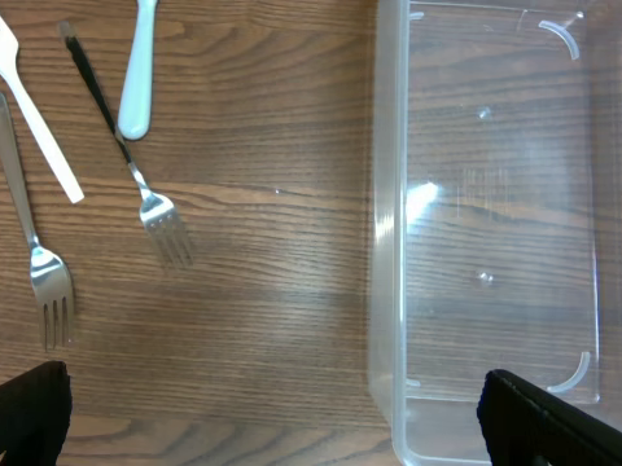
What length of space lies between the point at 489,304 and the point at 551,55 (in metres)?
0.197

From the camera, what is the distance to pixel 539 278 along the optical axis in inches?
12.22

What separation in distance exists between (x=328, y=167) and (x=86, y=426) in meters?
0.239

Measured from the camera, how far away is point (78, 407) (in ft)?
0.866

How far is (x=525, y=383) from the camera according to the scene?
8.7 cm

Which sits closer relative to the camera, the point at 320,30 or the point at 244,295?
the point at 244,295

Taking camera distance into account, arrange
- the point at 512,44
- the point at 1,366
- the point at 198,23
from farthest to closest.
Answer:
1. the point at 512,44
2. the point at 198,23
3. the point at 1,366

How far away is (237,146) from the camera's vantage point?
0.297 m

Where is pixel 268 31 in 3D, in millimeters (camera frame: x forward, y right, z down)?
(310, -32, -149)

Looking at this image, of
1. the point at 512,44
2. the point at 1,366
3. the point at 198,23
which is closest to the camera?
the point at 1,366

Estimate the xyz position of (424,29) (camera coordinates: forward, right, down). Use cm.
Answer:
(32.4, 8.5, -15.4)

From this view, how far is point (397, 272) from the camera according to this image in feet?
0.694

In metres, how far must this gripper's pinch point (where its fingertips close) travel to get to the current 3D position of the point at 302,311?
0.195

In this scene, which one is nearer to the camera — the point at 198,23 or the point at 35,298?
the point at 35,298

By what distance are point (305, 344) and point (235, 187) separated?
0.119m

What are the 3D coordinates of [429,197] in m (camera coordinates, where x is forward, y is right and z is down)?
(0.308, 0.084, -0.025)

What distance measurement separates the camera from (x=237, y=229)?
290 mm

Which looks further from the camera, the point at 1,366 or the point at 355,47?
the point at 355,47

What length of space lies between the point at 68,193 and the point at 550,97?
358mm

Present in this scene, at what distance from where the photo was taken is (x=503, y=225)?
31.2cm

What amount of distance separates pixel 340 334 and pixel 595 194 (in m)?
0.214

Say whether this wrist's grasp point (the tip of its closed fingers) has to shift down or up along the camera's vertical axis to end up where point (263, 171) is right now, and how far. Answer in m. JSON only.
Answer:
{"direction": "up", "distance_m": 0.078}

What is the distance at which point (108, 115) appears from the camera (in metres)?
0.287

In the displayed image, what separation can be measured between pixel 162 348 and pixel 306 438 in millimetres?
113

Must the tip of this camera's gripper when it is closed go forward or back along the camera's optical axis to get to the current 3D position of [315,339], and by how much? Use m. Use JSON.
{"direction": "forward", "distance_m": 0.192}

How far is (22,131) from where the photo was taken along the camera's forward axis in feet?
0.921

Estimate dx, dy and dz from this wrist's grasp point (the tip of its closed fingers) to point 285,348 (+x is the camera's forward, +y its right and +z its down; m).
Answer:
(0.189, -0.009, 0.044)
